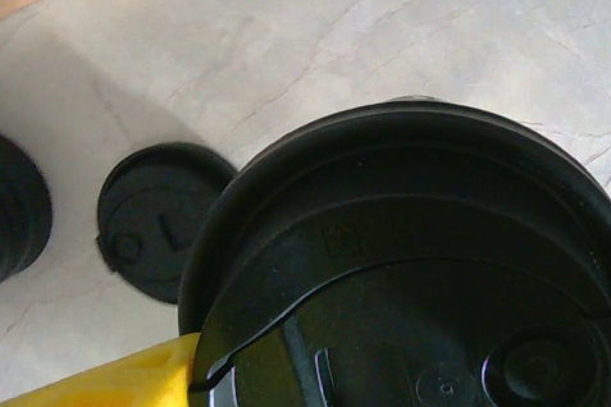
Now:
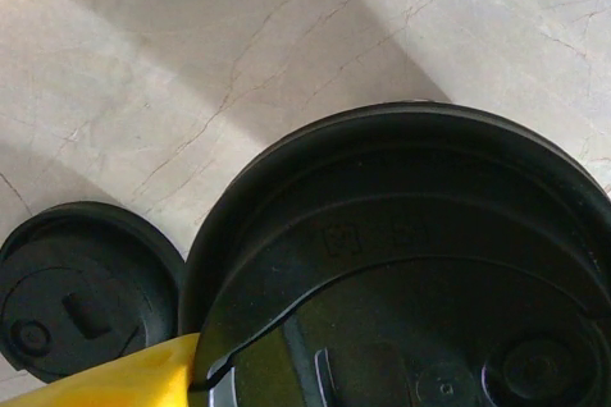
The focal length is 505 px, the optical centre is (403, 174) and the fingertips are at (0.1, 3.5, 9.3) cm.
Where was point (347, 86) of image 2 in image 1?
[401, 65]
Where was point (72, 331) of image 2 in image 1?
[161, 244]
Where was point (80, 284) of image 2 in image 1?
[172, 205]
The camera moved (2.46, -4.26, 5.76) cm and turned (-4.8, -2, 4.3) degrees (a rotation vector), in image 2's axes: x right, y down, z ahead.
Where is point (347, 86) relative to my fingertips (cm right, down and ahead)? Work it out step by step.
Match in image 1: (401, 65)
Lens distortion: small
Corrected for the turn = (401, 65) rotated by (4.8, 2, -4.3) degrees = (409, 20)
Parallax in y = 20 - 86 = -66 px
Pixels from centre = 20 - 174 = -154 px
Depth = (focal length · move down - pixels from centre · move ahead) / parallax = (505 · (-4.26) - (-154) · 5.76) / (-66) = (-2151.3 - (-887.04)) / (-66) = -1264.26 / (-66) = 19.2 cm
Right of the camera = (x - centre x) · depth / focal length = (347 - 403) · 19.2 / 505 = -2.1 cm
Down from the camera = (y - centre y) · depth / focal length = (86 - 174) · 19.2 / 505 = -3.3 cm
Offset = (right, down, depth) - fingertips = (-2.1, -3.3, 19.2) - (0.1, 3.5, 9.3) = (-2.2, -6.8, 9.9) cm
Between the fingers? no
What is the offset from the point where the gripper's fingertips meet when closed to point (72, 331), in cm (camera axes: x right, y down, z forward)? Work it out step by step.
Match in image 1: (161, 244)
Lens distortion: small
Corrected for the turn = (161, 244) rotated by (4.8, 2, -4.3) degrees = (189, 217)
Parallax in x = 189 - 72 = 117 px
Pixels from centre = 189 - 403 = -214 px
Depth = (focal length · move right - pixels from centre · move ahead) / parallax = (505 · 2.46 - (-214) · 5.76) / 117 = (1242.3 - (-1232.64)) / 117 = 2474.94 / 117 = 21.2 cm
Right of the camera ≈ -14.1 cm
Down from the camera ≈ 6.7 cm
Offset = (right, down, depth) - fingertips = (-14.1, 6.7, 21.2) - (0.1, 3.5, 9.3) = (-14.2, 3.2, 11.9) cm
Between the fingers? no
